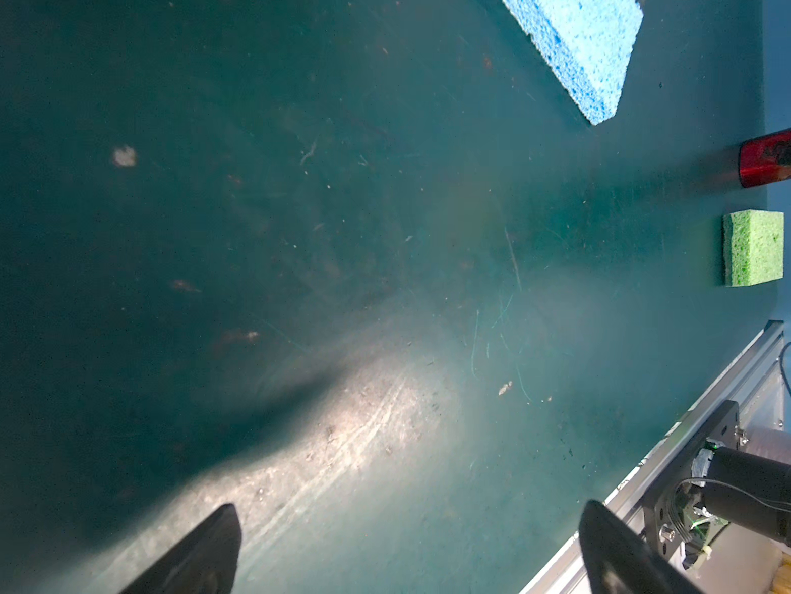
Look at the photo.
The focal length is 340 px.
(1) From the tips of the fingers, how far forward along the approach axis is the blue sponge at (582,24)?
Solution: 17.4 centimeters
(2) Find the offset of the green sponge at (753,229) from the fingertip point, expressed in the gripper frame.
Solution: right 34.3 centimeters, up 1.4 centimeters, forward 27.1 centimeters
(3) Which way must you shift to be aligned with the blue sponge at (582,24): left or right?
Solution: right
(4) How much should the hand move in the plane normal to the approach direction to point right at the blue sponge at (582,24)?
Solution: right 9.9 centimeters, up 14.0 centimeters
